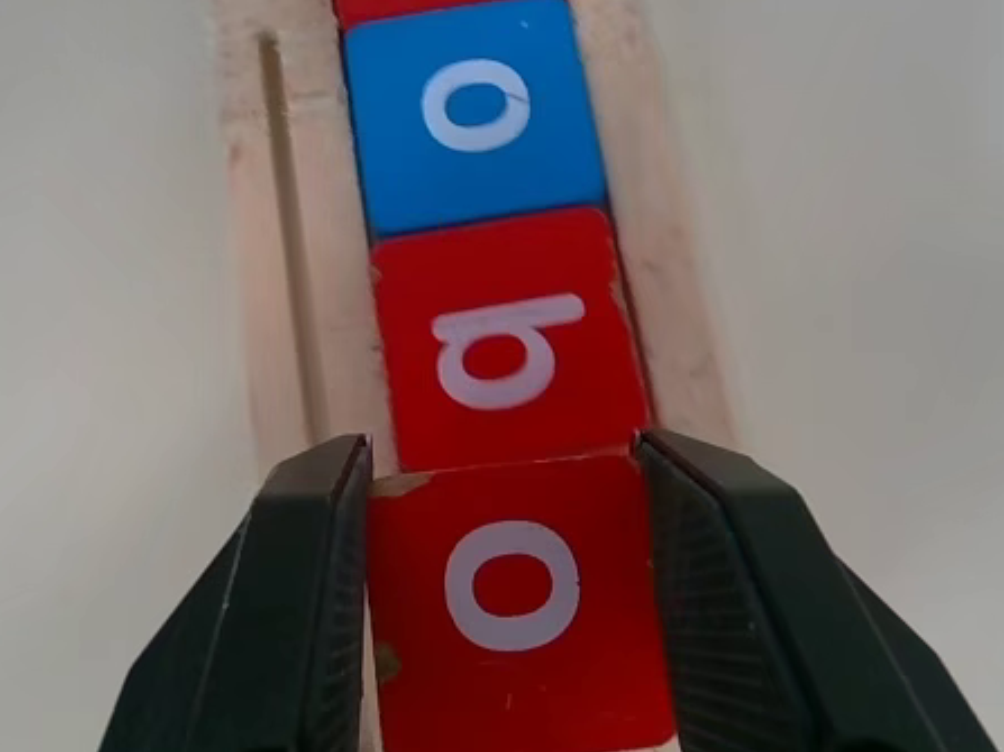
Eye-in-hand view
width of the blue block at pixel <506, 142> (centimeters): 3
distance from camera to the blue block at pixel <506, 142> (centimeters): 12
